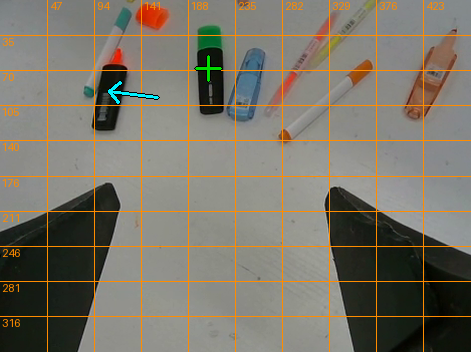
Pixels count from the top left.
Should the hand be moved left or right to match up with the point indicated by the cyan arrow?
left

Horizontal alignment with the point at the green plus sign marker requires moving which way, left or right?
left

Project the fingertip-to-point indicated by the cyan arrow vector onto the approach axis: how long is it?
8.9 inches

